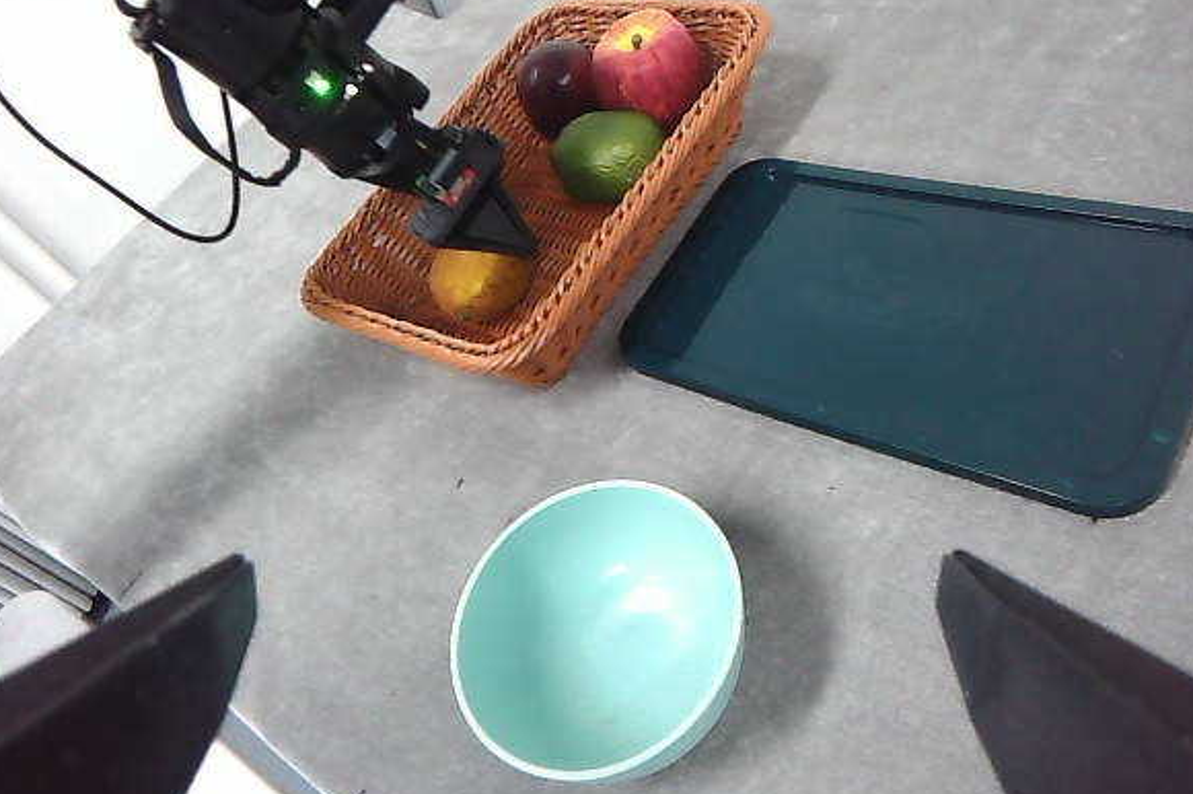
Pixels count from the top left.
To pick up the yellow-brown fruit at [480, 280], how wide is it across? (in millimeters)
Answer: around 58mm
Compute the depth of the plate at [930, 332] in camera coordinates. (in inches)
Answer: around 17.5in
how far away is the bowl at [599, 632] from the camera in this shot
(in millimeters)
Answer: around 403mm
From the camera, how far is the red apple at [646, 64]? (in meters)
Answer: around 0.549m
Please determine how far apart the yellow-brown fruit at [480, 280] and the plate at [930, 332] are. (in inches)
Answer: around 9.6in
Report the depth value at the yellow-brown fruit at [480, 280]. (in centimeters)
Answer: around 53.2cm
